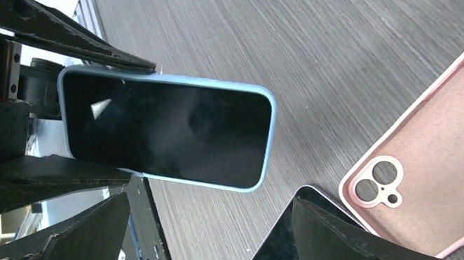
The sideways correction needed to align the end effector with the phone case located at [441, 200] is 14 cm right.
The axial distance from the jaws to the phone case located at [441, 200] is 2 cm.
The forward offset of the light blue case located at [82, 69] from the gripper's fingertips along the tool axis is 9 cm.
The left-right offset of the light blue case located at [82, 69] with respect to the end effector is 8 cm left.
